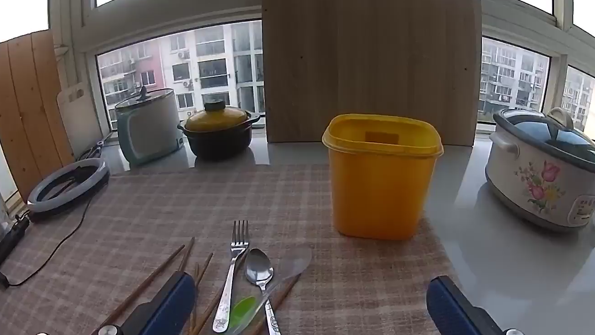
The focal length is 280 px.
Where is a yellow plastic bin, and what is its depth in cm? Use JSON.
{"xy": [380, 158], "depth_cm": 30.1}
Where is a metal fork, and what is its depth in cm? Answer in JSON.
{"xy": [239, 240], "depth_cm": 38.1}
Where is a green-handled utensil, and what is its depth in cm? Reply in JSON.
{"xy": [242, 308], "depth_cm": 28.0}
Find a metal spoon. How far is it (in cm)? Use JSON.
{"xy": [260, 271], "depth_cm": 32.9}
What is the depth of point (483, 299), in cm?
27.5
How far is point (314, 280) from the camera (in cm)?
32.2
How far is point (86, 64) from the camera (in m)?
0.625
